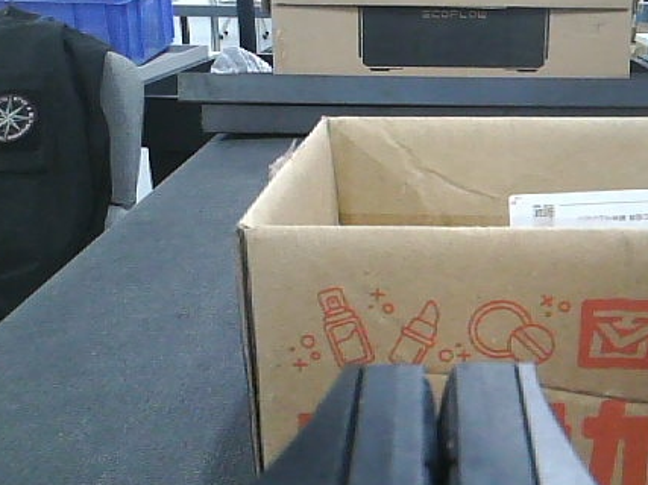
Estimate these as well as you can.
Q1. How far from the camera would you say the dark label is in inches? No need to be exact. Tell me briefly.
A1. Approximately 40 in.

Q2. How far from the camera would you say the chair is in inches? No need to be exact. Tell me briefly.
A2. Approximately 39 in.

Q3. How wide do my fingers need to spread to hold the dark label in inches? No need to be exact. Tell me briefly.
A3. Around 3 in across.

Q4. How long is it, the dark label in inches? No need to be exact. Tell me briefly.
A4. Roughly 10 in.

